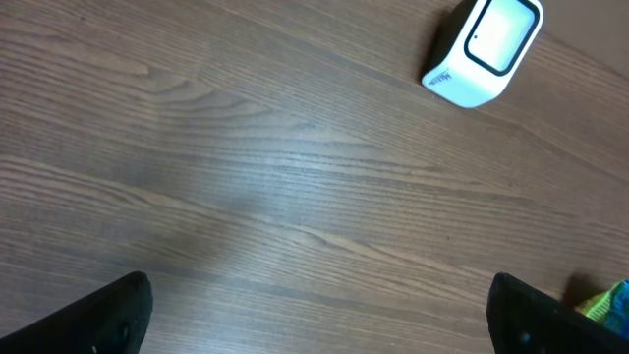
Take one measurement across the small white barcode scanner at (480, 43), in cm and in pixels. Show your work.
True span ≈ 10.8 cm
Opposite edges: (444, 22), (518, 65)
Span in the image = √((518 − 444)² + (65 − 22)²) = 86 px
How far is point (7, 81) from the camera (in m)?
0.294
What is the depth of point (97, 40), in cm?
31.5
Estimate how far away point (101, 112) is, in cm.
31.6
